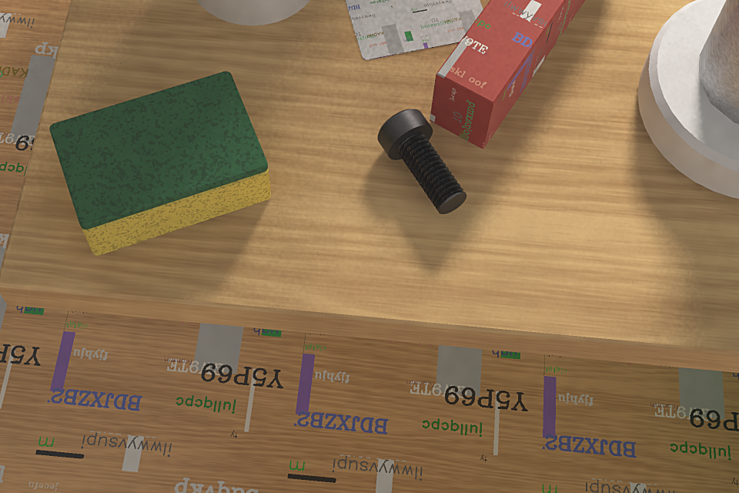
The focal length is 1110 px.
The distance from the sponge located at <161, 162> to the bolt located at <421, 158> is 14.9cm.
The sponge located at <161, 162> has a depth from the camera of 62.1cm.
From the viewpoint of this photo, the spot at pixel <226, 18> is 71.1cm away.
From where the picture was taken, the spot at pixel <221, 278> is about 63.4cm away.
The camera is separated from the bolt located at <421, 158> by 64.7cm.
